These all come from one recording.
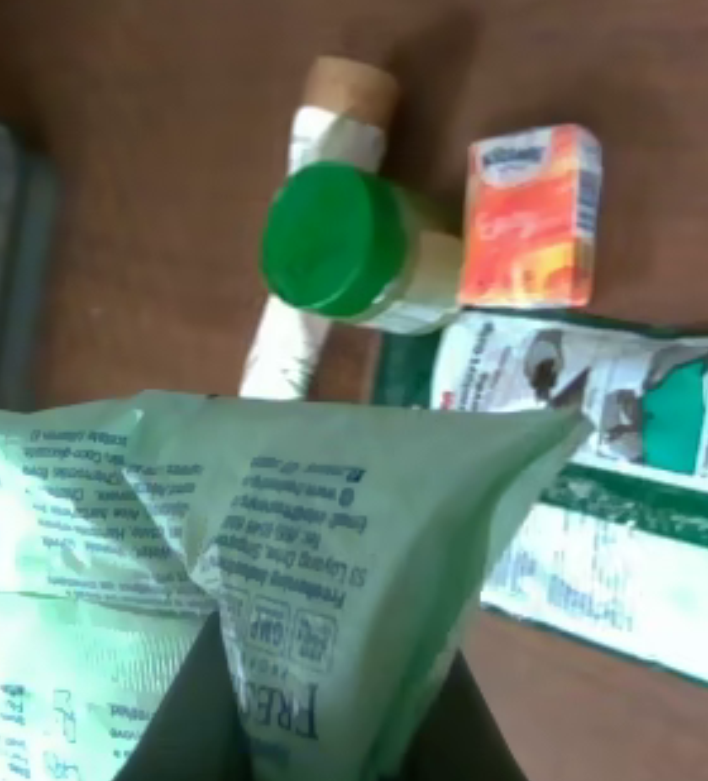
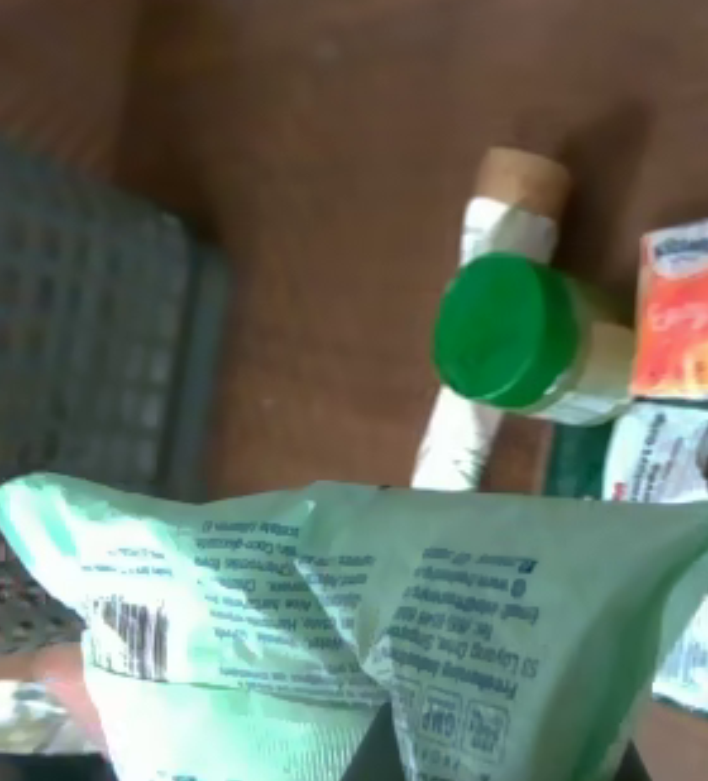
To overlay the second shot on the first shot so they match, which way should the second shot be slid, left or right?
left
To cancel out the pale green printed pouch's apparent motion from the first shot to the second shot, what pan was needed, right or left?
right
